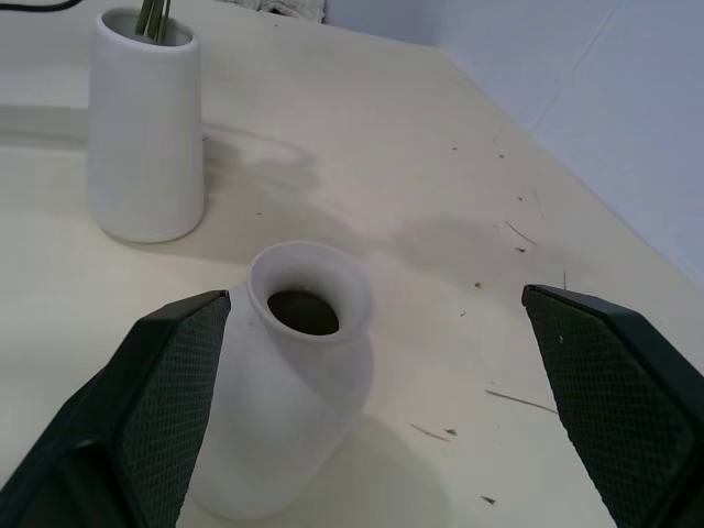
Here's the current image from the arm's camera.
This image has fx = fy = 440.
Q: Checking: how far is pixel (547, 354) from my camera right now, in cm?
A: 9.3 cm
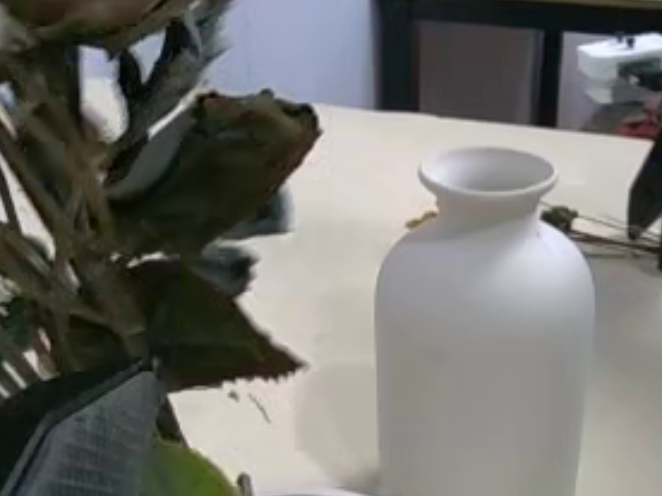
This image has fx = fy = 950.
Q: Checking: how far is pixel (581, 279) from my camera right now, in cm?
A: 32.8 cm
